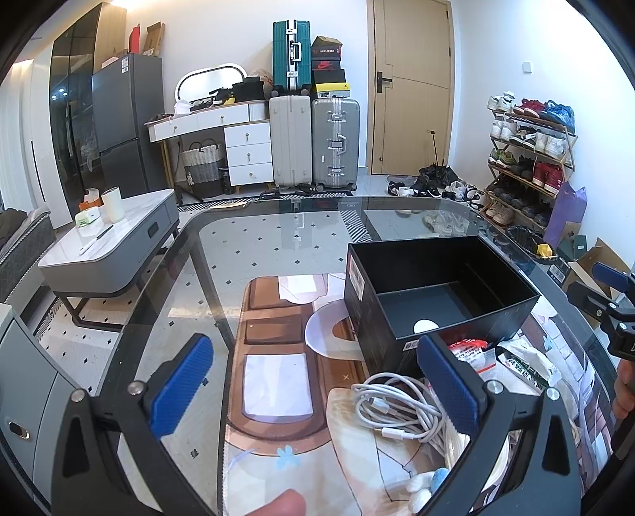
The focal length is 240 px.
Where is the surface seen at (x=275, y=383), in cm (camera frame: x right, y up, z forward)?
(-3.5, -10.3, 19.1)

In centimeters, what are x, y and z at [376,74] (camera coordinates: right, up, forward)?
(54.9, 172.6, 166.9)

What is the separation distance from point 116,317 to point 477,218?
1.328m

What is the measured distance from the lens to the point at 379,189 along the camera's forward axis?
1.920 m

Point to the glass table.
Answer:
(254, 234)

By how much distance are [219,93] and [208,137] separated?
400 millimetres

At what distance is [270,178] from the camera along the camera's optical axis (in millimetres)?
1771

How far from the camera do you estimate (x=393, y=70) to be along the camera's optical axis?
163.5cm

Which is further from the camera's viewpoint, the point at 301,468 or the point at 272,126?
the point at 272,126

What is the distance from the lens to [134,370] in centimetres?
20.1

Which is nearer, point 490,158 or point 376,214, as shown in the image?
point 376,214

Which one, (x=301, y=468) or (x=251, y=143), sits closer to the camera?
(x=301, y=468)

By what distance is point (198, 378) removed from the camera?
0.085m

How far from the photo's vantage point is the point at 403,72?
64.70 inches

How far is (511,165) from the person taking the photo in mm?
1159

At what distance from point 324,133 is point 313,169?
0.299m

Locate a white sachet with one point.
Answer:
(530,364)

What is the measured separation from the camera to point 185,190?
6.352ft

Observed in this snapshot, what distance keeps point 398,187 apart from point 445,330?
5.671 ft
